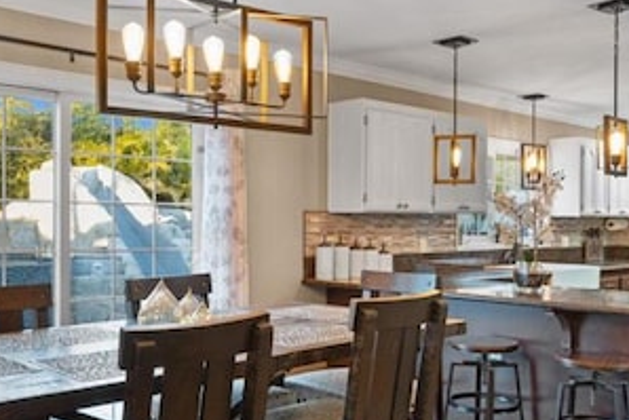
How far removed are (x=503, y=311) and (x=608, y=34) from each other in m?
1.98

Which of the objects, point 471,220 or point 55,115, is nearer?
point 55,115

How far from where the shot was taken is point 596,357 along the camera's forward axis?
12.4ft

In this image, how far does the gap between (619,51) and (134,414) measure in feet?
15.9

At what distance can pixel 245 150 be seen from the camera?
4991mm

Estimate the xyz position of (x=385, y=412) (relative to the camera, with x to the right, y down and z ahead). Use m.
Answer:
(0.22, 0.63, 2.32)

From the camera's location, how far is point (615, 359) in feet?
12.2

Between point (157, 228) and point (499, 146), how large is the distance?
13.8 feet

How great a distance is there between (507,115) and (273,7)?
416 cm

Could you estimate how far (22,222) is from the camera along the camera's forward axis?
3.99 m

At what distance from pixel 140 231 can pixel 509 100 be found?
438cm

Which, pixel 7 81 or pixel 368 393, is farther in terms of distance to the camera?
pixel 7 81

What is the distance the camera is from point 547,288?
434 cm

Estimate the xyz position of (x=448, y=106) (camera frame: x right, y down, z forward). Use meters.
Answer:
(1.21, -0.94, 6.92)

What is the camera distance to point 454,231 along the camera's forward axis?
22.7 ft

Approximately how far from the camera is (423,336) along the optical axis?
95.7 inches

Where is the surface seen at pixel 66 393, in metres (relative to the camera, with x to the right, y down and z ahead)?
(-0.63, 0.47, 1.83)

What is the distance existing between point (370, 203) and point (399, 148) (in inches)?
22.6

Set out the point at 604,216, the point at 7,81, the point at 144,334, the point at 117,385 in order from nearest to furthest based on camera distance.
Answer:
1. the point at 144,334
2. the point at 117,385
3. the point at 7,81
4. the point at 604,216

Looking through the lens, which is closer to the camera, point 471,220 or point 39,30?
point 39,30

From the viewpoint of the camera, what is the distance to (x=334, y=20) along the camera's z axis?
4.52m

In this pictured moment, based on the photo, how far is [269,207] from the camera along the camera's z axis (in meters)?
5.20

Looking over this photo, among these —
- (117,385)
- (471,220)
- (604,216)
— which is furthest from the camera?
(604,216)
